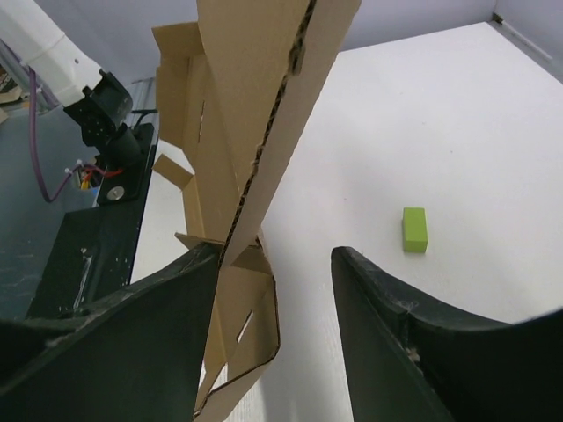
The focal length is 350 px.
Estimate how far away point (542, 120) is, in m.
0.513
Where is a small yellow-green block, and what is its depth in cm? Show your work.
Position in the image: (415, 233)
Opposite edges: (415, 207), (415, 252)
Size in the image = 252 - 207 = 45 px
Actual size ≈ 5.5 cm
Depth = focal length * actual size / size in the image = 350 * 5.5 / 45 = 42.8 cm
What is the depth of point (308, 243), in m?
0.444
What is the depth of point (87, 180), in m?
0.595
